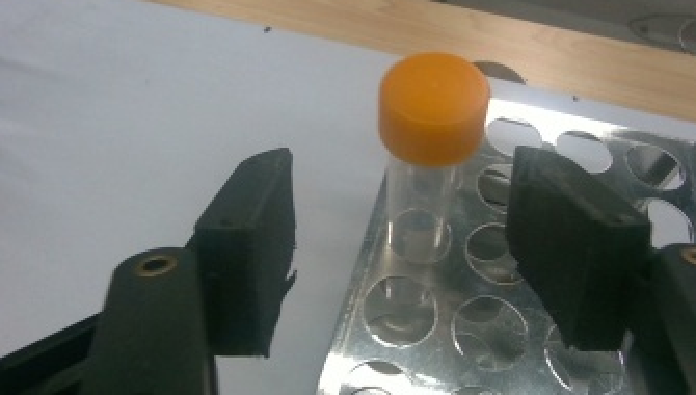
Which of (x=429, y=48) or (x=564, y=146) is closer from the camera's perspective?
(x=564, y=146)

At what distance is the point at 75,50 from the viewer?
0.933 ft

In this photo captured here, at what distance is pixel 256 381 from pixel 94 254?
95mm

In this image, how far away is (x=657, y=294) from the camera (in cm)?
6.5

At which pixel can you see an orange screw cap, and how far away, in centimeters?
(426, 161), 8.2 centimeters

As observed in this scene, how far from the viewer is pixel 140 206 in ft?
0.72

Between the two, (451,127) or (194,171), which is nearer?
(451,127)

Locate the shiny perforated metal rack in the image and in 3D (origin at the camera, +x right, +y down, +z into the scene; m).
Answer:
(510, 352), at (0.040, 0.038, 0.110)

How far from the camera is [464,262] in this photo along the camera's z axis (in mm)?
125

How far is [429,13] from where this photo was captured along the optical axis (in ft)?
1.14

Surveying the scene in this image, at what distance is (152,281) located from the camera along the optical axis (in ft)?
0.22

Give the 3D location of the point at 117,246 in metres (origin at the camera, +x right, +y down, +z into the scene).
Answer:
(-0.104, 0.022, 0.209)

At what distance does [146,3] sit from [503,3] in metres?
1.49

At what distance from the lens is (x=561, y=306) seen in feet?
0.26

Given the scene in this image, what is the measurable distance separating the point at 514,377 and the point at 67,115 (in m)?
0.26

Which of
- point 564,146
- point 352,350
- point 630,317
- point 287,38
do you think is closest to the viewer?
point 630,317

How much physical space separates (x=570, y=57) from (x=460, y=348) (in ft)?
0.93

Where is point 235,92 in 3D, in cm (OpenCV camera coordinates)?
(-6.5, -6.1, 26.5)

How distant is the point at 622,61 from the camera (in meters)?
0.32
